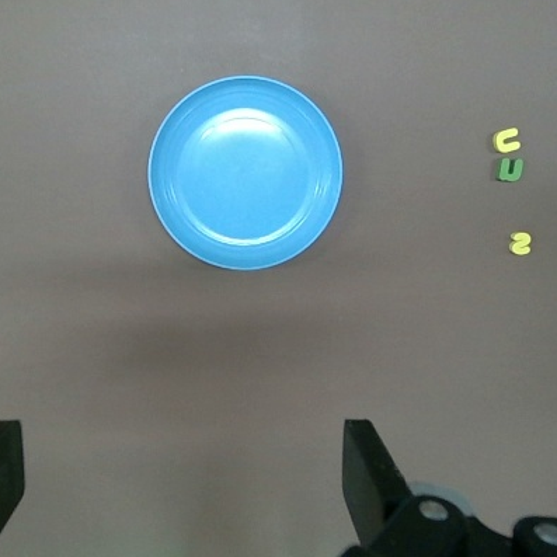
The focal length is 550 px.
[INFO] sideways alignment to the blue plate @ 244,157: right 3.6 centimetres
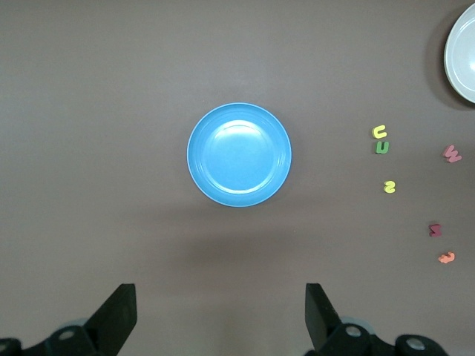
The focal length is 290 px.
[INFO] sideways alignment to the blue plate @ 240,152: right 1.0 centimetres
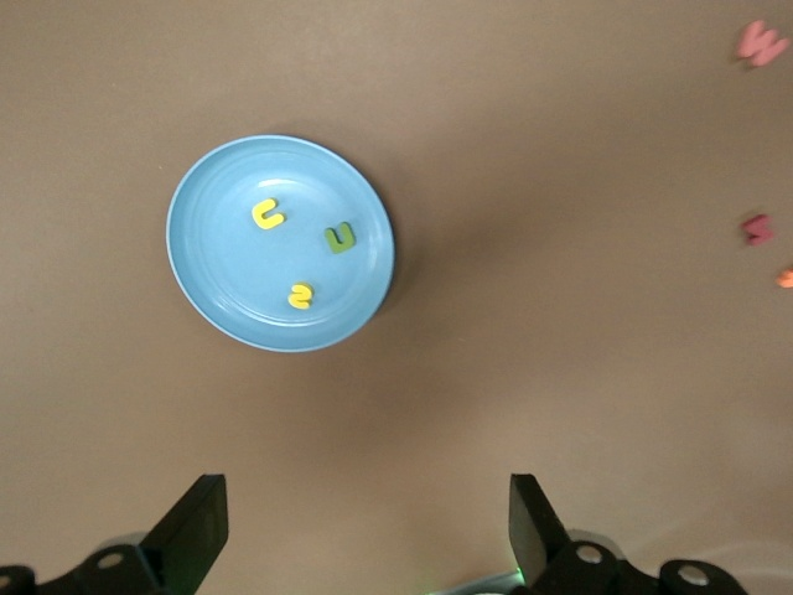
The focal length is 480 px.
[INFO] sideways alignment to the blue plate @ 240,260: left 13.7 centimetres
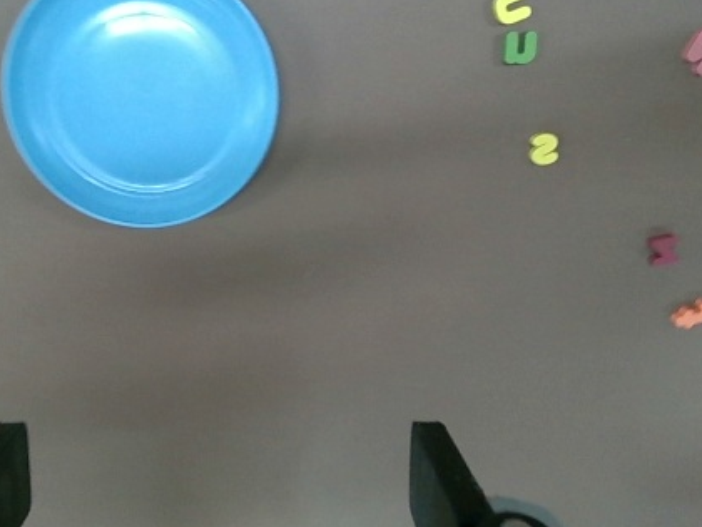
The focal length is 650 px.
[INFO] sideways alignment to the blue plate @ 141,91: left 8.1 centimetres
